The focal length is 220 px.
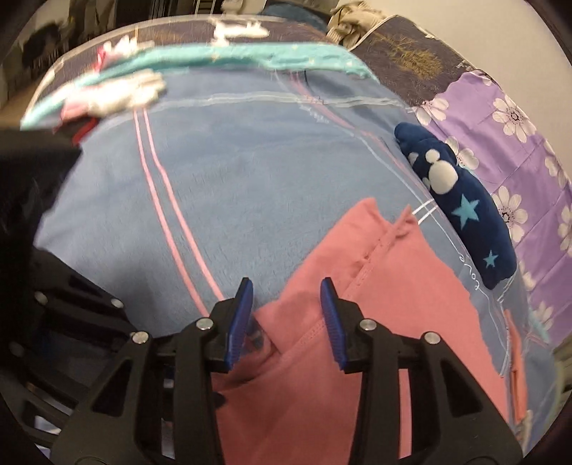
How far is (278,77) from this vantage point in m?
0.38

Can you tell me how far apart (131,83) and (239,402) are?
39.9cm

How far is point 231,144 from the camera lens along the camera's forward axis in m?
0.22

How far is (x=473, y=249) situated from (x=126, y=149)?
49.4 cm

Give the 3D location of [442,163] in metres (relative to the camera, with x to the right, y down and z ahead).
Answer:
(0.291, -0.117, 0.320)

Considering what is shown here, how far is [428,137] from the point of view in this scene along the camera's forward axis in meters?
0.35

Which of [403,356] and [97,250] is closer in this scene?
[403,356]

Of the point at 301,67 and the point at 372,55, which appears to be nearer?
the point at 301,67

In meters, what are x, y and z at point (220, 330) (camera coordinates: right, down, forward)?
(-0.026, 0.041, 0.077)

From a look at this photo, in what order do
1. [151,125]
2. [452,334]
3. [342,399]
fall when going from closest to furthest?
[342,399]
[452,334]
[151,125]

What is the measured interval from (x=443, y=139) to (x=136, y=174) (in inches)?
38.41

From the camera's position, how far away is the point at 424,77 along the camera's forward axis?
2.277ft

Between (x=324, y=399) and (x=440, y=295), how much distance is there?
15.6 centimetres

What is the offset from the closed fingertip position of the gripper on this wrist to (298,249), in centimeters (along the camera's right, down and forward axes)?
(0.8, -1.9, 3.4)

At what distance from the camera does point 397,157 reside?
0.35m

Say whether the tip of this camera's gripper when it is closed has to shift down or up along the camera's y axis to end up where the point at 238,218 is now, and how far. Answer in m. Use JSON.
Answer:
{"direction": "up", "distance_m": 0.042}

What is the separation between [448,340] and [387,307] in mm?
91

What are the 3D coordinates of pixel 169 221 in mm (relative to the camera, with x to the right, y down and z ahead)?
(-86, -3, 146)

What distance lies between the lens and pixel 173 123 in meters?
0.21

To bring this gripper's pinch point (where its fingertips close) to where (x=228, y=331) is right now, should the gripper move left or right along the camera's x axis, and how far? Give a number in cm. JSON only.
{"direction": "left", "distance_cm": 2.3}

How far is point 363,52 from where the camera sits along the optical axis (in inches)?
31.79

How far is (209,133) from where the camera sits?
216mm

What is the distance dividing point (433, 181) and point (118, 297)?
1.531 ft

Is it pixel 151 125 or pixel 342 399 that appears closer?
pixel 342 399

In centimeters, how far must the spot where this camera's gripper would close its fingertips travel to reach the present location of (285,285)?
1.5

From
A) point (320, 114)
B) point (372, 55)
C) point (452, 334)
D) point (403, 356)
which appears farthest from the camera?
point (372, 55)

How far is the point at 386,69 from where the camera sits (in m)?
0.77
